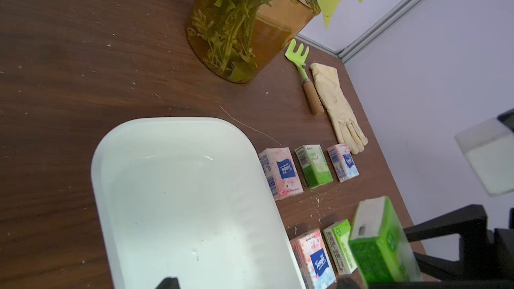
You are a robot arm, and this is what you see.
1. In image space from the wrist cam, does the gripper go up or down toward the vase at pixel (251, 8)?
Up.
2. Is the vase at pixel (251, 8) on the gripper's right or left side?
Left.
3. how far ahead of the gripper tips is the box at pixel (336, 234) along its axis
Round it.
Around 9 in.
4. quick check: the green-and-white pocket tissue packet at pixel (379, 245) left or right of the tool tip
Right.
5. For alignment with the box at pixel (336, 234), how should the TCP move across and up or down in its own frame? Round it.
5 in to the right, 8 in down.
